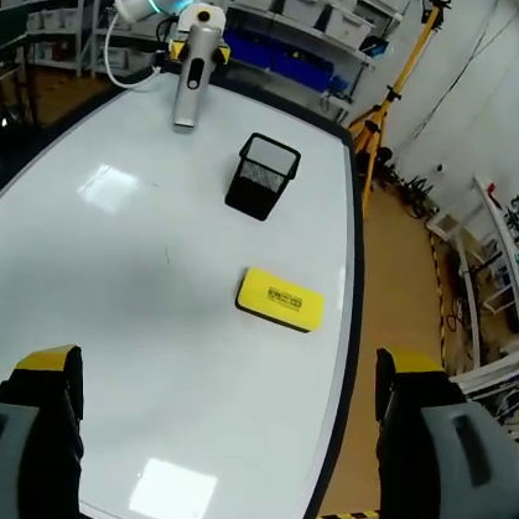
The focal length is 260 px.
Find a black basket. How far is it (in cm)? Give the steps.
Position in the image: (254, 198)
Endpoints: (244, 212), (277, 142)
Size in pixels = √((277 − 244)² + (212 − 142)²) = 77 px
Actual size ≈ 11.8 cm
Depth = focal length × actual size / size in pixels = 260 × 11.8 / 77 = 39.8 cm
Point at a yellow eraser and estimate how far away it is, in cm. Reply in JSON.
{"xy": [276, 300], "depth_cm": 30.3}
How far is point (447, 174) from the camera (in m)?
2.004
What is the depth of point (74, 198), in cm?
34.0
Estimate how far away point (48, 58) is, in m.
1.887
